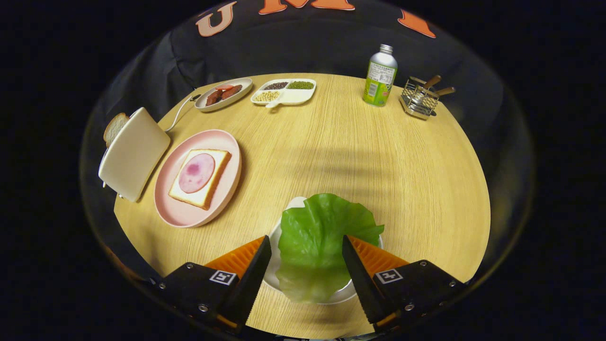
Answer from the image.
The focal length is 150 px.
Q: Check whether the distance from the camera to the surface at x=230, y=167 is below 20 centimeters. Reply YES or NO.
A: NO
Q: Which one is farther, camera-wise: the pink plate at x=180, y=213 or the green-labelled bottle at x=380, y=75?
A: green-labelled bottle
Q: How far off is the surface at x=411, y=231 from whoever took this picture? In centimetres, please. Digits only.
A: 18.3
